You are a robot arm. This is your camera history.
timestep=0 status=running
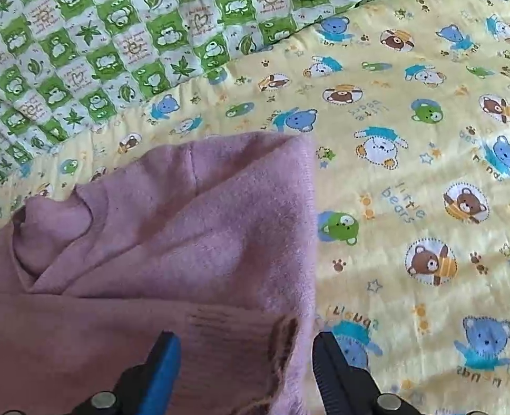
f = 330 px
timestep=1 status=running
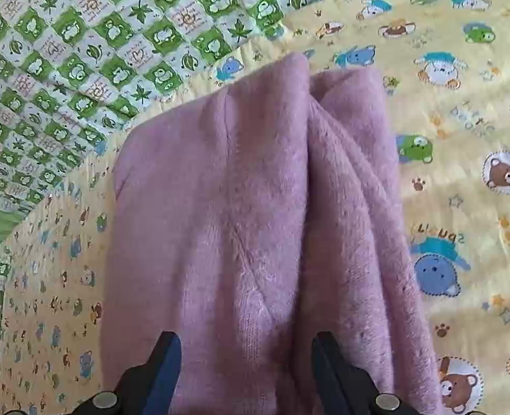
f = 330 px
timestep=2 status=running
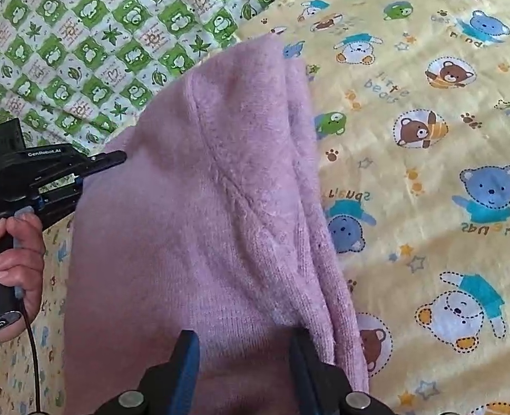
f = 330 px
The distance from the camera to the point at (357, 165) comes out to 17.3 cm.
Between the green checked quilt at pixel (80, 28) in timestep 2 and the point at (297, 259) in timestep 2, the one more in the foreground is the point at (297, 259) in timestep 2.
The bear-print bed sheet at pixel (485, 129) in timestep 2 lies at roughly 13.0 cm from the camera.
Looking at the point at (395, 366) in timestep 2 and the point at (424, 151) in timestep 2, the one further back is the point at (424, 151) in timestep 2.
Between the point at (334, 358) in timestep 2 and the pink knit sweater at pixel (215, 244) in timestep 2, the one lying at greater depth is the pink knit sweater at pixel (215, 244) in timestep 2.
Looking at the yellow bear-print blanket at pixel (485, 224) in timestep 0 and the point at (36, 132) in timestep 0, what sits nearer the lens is the yellow bear-print blanket at pixel (485, 224) in timestep 0.
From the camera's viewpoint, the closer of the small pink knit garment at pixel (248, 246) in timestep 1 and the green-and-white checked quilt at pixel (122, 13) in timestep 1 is the small pink knit garment.
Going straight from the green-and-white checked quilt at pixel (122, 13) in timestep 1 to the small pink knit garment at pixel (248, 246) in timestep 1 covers 33.1 cm.
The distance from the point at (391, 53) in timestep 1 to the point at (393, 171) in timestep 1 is 10.8 cm.
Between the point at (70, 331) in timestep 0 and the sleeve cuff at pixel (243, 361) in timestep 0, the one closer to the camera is the sleeve cuff at pixel (243, 361) in timestep 0.
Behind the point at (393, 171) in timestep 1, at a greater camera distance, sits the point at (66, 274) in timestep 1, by 22.7 cm.
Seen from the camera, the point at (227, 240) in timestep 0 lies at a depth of 19.6 cm.
